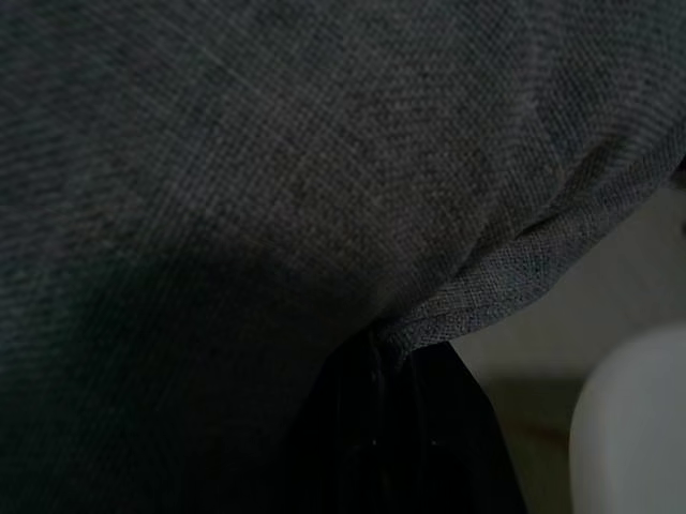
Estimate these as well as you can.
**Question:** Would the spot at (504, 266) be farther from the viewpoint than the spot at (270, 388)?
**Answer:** yes

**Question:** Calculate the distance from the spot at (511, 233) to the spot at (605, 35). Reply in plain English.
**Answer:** About 0.032 m.

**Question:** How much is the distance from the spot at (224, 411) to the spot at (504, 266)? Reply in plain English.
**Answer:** Approximately 0.058 m.

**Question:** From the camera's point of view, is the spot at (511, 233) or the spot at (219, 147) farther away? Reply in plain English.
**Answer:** Looks like the spot at (511, 233).

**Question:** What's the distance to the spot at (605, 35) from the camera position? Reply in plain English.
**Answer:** I'd estimate 0.060 m.

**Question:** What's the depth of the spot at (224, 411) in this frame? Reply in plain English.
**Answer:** That's 0.061 m.

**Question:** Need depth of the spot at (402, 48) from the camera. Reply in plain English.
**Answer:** Maybe 0.055 m.

